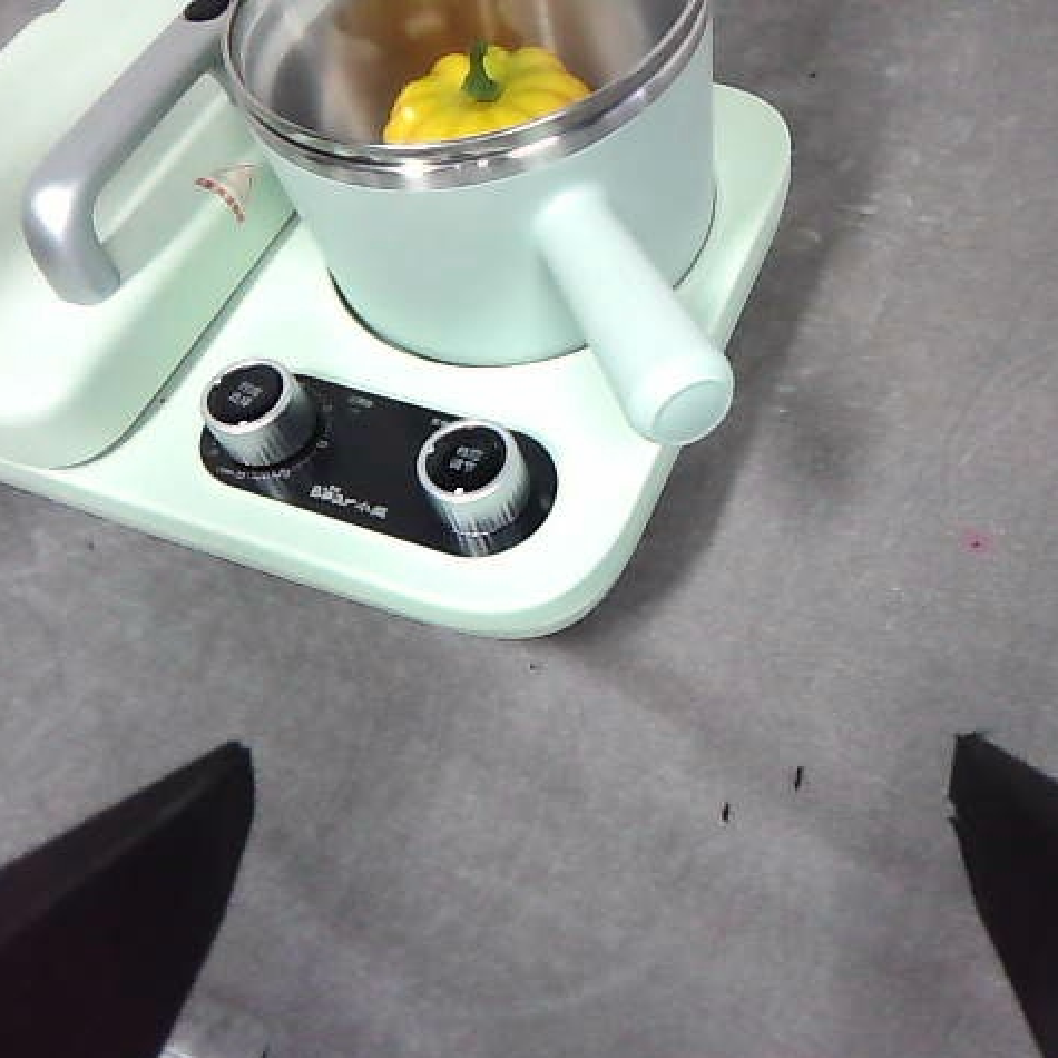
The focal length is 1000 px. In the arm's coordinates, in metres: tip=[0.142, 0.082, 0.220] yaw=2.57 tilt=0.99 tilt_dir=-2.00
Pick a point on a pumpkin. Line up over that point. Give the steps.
Pumpkin: at (477, 94)
Where the gripper would land: (745, 1034)
Gap right in the image ≈ -0.064 m
Gap up in the image ≈ 0.286 m
Image right, in the arm's axes = (cos(yaw), sin(yaw)) = (cos(2.57), sin(2.57)) = (-0.841, 0.541)
Image up, in the arm's axes = (-sin(yaw), cos(yaw)) = (-0.541, -0.841)
Move = gap right × image right + gap up × image up = -0.064 × (-0.841, 0.541) + 0.286 × (-0.541, -0.841) = (-0.101, -0.275) m
New position = tip + move = (0.142, 0.082) + (-0.101, -0.275) = (0.041, -0.193) m
Distance to move = √((-0.101)² + (-0.275)²) = 0.293 m
Lined up before moving (within 0.02 m)? 0.293 ≥ 0.02, so no
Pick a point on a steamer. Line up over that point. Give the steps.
Steamer: at (497, 248)
Where the gripper would land: (745, 1034)
Gap right in the image ≈ -0.052 m
Gap up in the image ≈ 0.203 m
Image right, in the arm's axes = (cos(yaw), sin(yaw)) = (cos(2.57), sin(2.57)) = (-0.841, 0.541)
Image up, in the arm's axes = (-sin(yaw), cos(yaw)) = (-0.541, -0.841)
Move = gap right × image right + gap up × image up = -0.052 × (-0.841, 0.541) + 0.203 × (-0.541, -0.841) = (-0.066, -0.199) m
New position = tip + move = (0.142, 0.082) + (-0.066, -0.199) = (0.076, -0.117) m
Distance to move = √((-0.066)² + (-0.199)²) = 0.210 m
Lined up before moving (within 0.02 m)? 0.210 ≥ 0.02, so no
